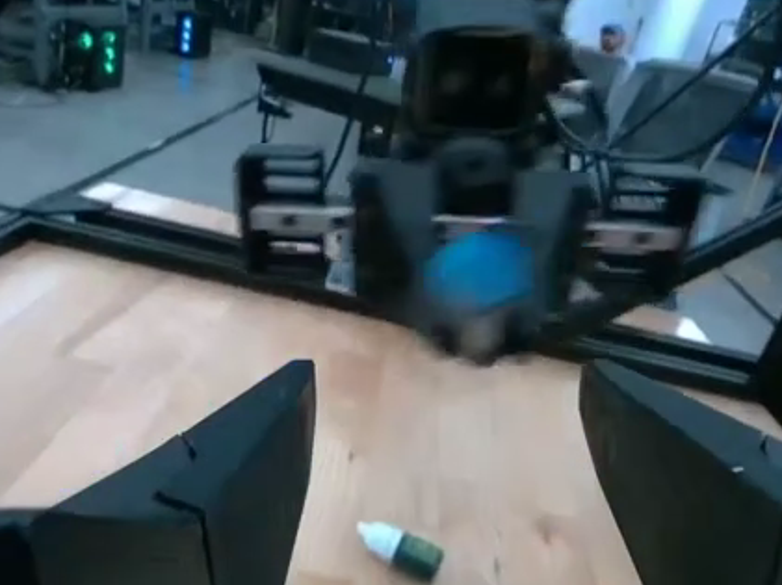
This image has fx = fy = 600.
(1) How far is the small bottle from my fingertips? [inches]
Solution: 9.6 inches
